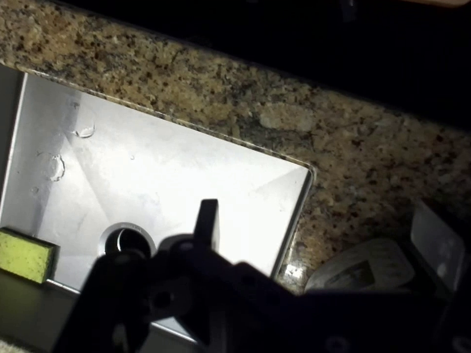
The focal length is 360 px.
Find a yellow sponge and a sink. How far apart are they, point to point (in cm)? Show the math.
Yellow sponge: at (22, 255), depth: about 67.2 cm
Sink: at (179, 156), depth: about 60.7 cm
Gap across the image: about 35.5 cm
Depth gap = 67.2 - 60.7 = 6.5 cm
Distance = sqrt(gap across the image^2 + depth gap^2) = sqrt(35.5^2 + 6.5^2) = 36.1 cm
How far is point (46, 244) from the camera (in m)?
0.68
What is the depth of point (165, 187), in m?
0.62
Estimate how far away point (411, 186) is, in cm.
40.0
